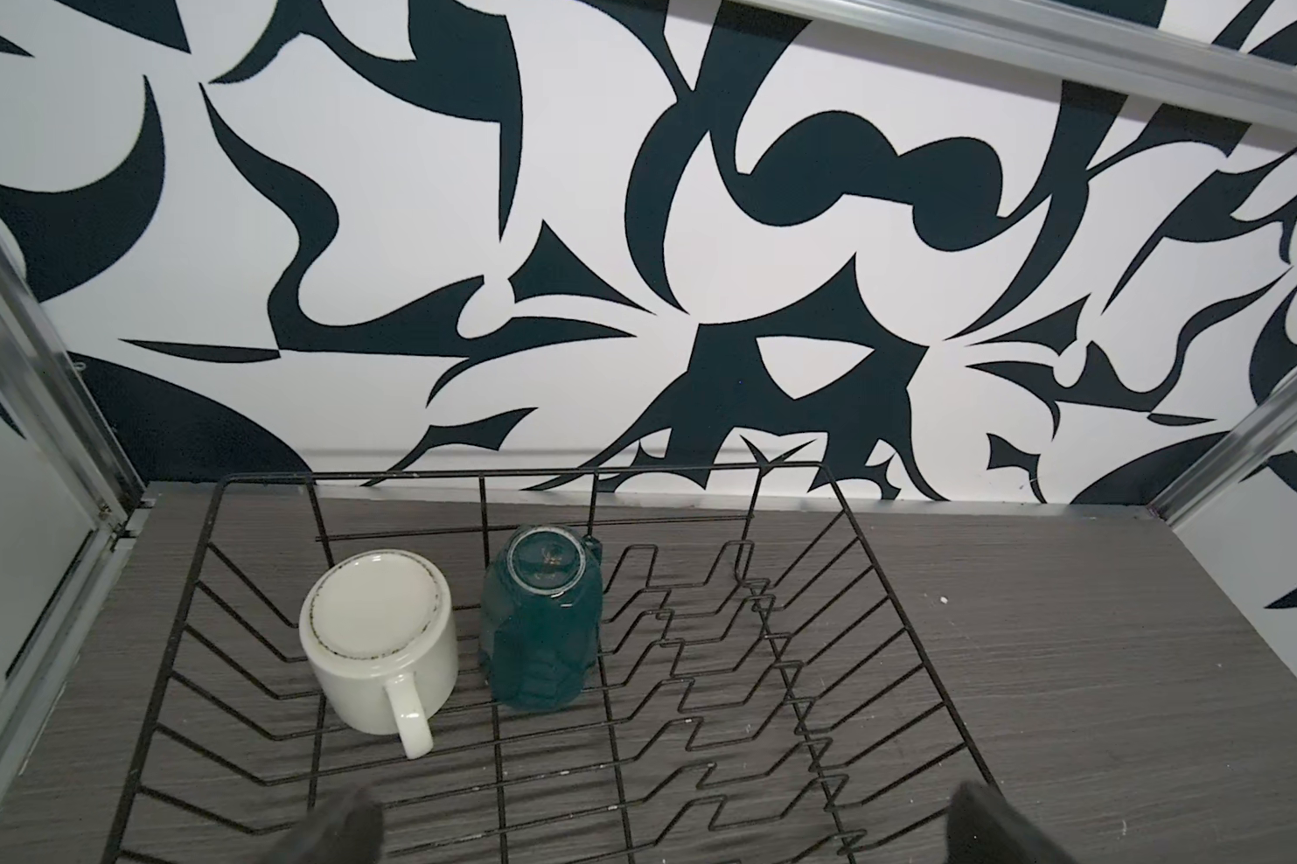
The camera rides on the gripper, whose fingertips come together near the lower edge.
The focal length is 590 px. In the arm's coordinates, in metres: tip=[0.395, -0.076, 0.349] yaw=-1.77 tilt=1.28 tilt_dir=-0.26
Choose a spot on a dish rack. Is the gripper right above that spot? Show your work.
Dish rack: pixel (666, 857)
Going straight down, the gripper lands: below the picture
Offset right in the picture ≈ 0.075 m
Offset up in the picture ≈ 0.088 m
Picture right, in the arm's axes = (cos(yaw), sin(yaw)) = (cos(-1.77), sin(-1.77)) = (-0.198, -0.980)
Picture up, in the arm's axes = (-sin(yaw), cos(yaw)) = (0.980, -0.198)
Move = offset right × picture right + offset up × picture up = 0.075 × (-0.198, -0.980) + 0.088 × (0.980, -0.198) = (0.071, -0.091) m
Target = tip + move = (0.395, -0.076) + (0.071, -0.091) = (0.466, -0.167) m
Distance to move = √(0.071² + (-0.091)²) = 0.115 m
Lined up (within 0.02 m)? 0.115 ≥ 0.02, so no
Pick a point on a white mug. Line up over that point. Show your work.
White mug: pixel (375, 624)
Going straight down, the gripper lands: below the picture
Offset right in the picture ≈ -0.119 m
Offset up in the picture ≈ 0.161 m
Picture right, in the arm's axes = (cos(yaw), sin(yaw)) = (cos(-1.77), sin(-1.77)) = (-0.198, -0.980)
Picture up, in the arm's axes = (-sin(yaw), cos(yaw)) = (0.980, -0.198)
Move = offset right × picture right + offset up × picture up = -0.119 × (-0.198, -0.980) + 0.161 × (0.980, -0.198) = (0.181, 0.085) m
Target = tip + move = (0.395, -0.076) + (0.181, 0.085) = (0.576, 0.009) m
Distance to move = √(0.181² + 0.085²) = 0.200 m
Lined up already (within 0.02 m)? 0.200 ≥ 0.02, so no
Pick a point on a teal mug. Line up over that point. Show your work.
Teal mug: pixel (539, 638)
Going straight down, the gripper lands: below the picture
Offset right in the picture ≈ -0.025 m
Offset up in the picture ≈ 0.160 m
Picture right, in the arm's axes = (cos(yaw), sin(yaw)) = (cos(-1.77), sin(-1.77)) = (-0.198, -0.980)
Picture up, in the arm's axes = (-sin(yaw), cos(yaw)) = (0.980, -0.198)
Move = offset right × picture right + offset up × picture up = -0.025 × (-0.198, -0.980) + 0.160 × (0.980, -0.198) = (0.162, -0.007) m
Target = tip + move = (0.395, -0.076) + (0.162, -0.007) = (0.557, -0.083) m
Distance to move = √(0.162² + (-0.007)²) = 0.162 m
Lined up already (within 0.02 m)? 0.162 ≥ 0.02, so no
